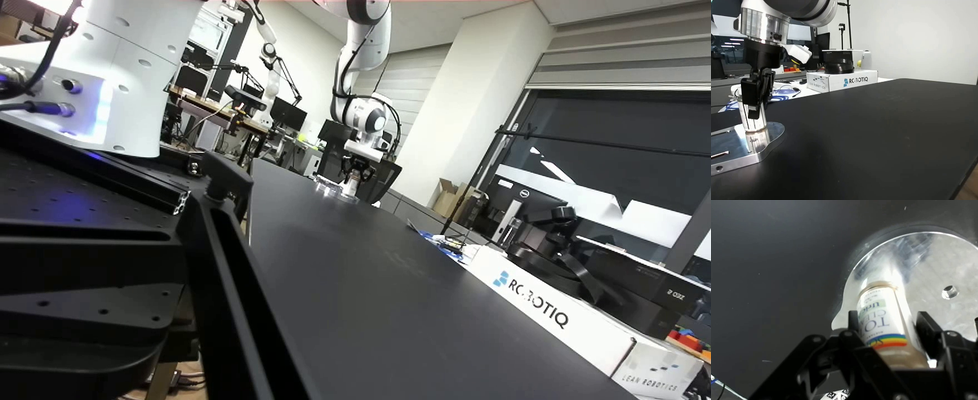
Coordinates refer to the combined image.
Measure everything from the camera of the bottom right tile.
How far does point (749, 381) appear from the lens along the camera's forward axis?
352mm

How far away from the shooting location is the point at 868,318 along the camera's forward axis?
154 millimetres

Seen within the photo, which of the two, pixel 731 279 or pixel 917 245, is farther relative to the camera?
pixel 731 279

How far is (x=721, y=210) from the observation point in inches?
7.41

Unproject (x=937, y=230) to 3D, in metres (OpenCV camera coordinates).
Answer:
(0.081, -0.061, 0.175)

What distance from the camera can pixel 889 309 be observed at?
15.5 centimetres

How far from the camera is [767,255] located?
210 millimetres

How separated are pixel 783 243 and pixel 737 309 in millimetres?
112

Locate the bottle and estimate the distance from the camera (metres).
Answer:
[880,313], 0.152 metres

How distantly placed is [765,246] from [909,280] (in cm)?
14.4

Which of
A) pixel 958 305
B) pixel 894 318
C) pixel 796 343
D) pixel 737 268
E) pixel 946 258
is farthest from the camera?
pixel 796 343

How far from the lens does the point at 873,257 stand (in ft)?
0.586

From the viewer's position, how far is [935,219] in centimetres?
17.4

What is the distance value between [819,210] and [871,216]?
0.047 metres

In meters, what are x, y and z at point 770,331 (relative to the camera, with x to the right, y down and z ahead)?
(-0.098, 0.041, 0.274)

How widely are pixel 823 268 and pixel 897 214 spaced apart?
0.287 feet

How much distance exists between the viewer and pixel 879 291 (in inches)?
6.97

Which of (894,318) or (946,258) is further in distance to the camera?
(946,258)
